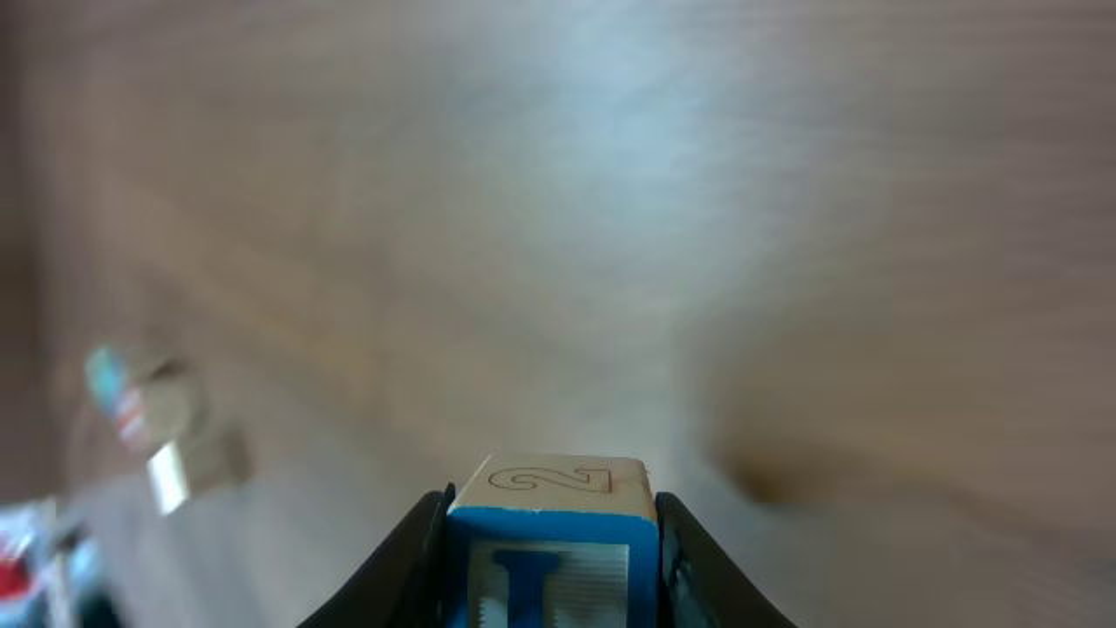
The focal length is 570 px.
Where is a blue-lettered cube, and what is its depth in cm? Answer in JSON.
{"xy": [551, 524], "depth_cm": 7.9}
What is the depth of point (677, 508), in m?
0.09
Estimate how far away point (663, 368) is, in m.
0.12
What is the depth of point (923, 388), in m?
0.09
